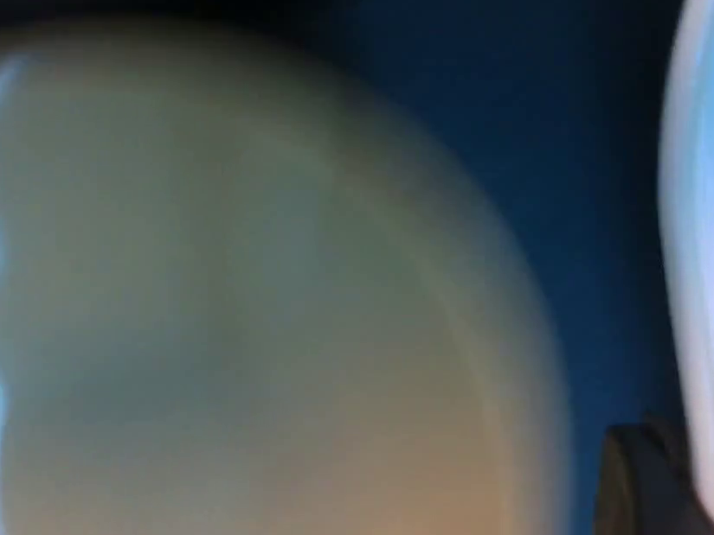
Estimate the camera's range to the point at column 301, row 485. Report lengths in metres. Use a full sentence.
From where the picture was taken, the point at column 301, row 485 is about 0.265 metres away.
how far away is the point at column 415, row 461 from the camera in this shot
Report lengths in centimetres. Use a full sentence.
In this image, the depth of the point at column 415, row 461 is roughly 26.8 centimetres.
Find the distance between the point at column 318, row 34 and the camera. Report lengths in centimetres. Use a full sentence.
The camera is separated from the point at column 318, row 34 by 25.0 centimetres.
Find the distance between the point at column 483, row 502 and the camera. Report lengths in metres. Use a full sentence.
The point at column 483, row 502 is at a depth of 0.273 metres.
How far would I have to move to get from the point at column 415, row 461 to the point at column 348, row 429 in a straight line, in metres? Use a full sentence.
Measured in 3D, the distance from the point at column 415, row 461 to the point at column 348, row 429 is 0.026 metres.
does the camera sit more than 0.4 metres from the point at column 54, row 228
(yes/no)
No
